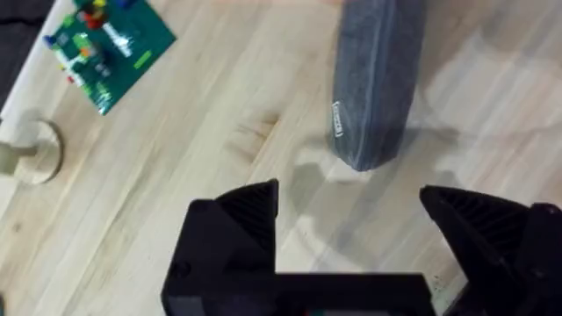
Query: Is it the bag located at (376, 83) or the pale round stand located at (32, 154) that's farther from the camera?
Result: the pale round stand
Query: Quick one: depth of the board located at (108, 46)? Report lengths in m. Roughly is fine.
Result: 0.45 m
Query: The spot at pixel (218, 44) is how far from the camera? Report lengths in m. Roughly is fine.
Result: 0.42 m
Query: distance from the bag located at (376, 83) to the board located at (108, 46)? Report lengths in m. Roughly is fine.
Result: 0.38 m
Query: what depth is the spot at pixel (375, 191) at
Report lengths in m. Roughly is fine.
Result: 0.38 m
